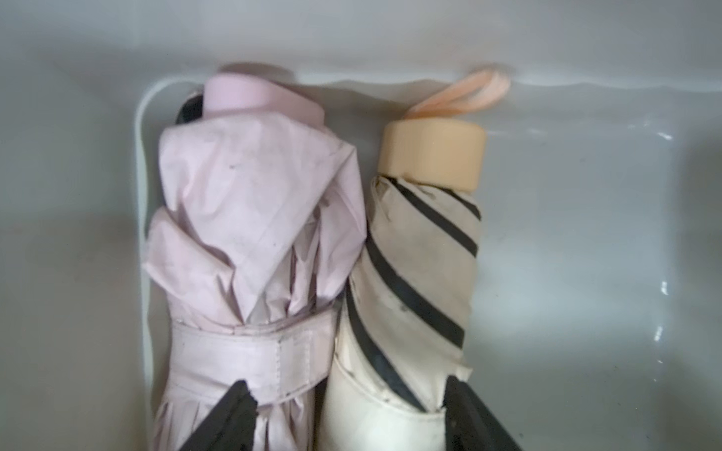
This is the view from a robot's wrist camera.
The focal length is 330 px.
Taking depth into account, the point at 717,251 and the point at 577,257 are 0.074 m apart.
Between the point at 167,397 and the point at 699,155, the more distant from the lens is the point at 699,155.
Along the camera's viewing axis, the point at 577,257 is 0.182 m out.
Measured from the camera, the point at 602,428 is 0.196 m away.
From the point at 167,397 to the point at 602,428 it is 0.225 m.
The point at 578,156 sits 0.174 m from the camera.
